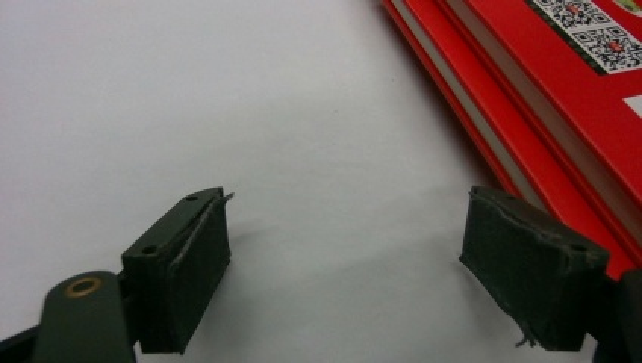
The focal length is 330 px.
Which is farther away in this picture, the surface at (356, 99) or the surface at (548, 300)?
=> the surface at (356, 99)
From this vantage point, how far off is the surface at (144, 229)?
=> 10.9 cm
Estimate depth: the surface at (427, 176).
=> 12.6 cm
